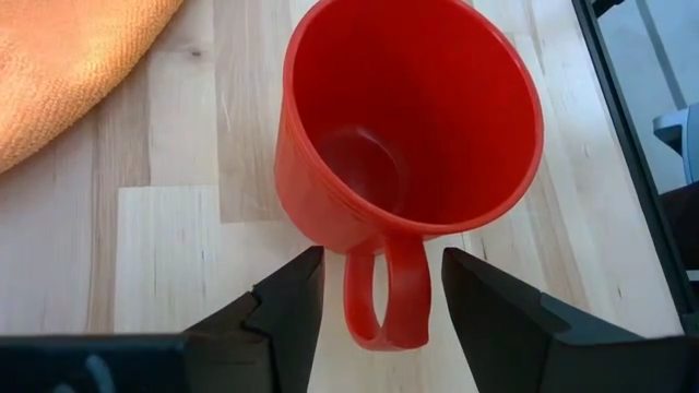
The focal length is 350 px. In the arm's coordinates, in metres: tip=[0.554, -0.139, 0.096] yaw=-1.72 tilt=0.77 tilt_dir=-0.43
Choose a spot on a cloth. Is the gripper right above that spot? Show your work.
Cloth: at (76, 43)
Where the gripper would land: (385, 261)
Gap right in the image ~ -0.129 m
Gap up in the image ~ 0.103 m
Image right, in the arm's axes = (cos(yaw), sin(yaw)) = (cos(-1.72), sin(-1.72)) = (-0.149, -0.989)
Image up, in the arm's axes = (-sin(yaw), cos(yaw)) = (0.989, -0.149)
Move = gap right * image right + gap up * image up = -0.129 * (-0.149, -0.989) + 0.103 * (0.989, -0.149) = (0.121, 0.112) m
New position = tip + move = (0.554, -0.139) + (0.121, 0.112) = (0.675, -0.027) m
Length of the move = sqrt(0.121**2 + 0.112**2) = 0.165 m
Lined up (within 0.02 m)? 0.165 >= 0.02, so no
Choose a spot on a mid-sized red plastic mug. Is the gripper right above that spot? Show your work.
Mid-sized red plastic mug: at (411, 141)
Where the gripper would land: (385, 261)
Gap right in the image ~ 0.028 m
Gap up in the image ~ 0.068 m
Image right, in the arm's axes = (cos(yaw), sin(yaw)) = (cos(-1.72), sin(-1.72)) = (-0.149, -0.989)
Image up, in the arm's axes = (-sin(yaw), cos(yaw)) = (0.989, -0.149)
Move = gap right * image right + gap up * image up = 0.028 * (-0.149, -0.989) + 0.068 * (0.989, -0.149) = (0.063, -0.038) m
New position = tip + move = (0.554, -0.139) + (0.063, -0.038) = (0.617, -0.177) m
Length of the move = sqrt(0.063**2 + (-0.038)**2) = 0.074 m
Lined up (within 0.02 m)? 0.074 >= 0.02, so no
